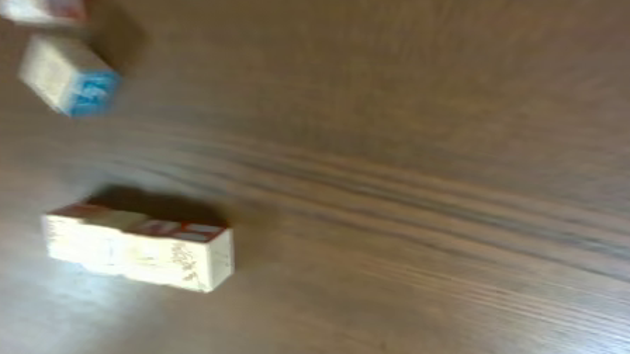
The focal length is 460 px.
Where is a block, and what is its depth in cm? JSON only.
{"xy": [66, 75], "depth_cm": 24.8}
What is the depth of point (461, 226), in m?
0.221
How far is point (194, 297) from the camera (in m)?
0.302
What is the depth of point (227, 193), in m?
0.267
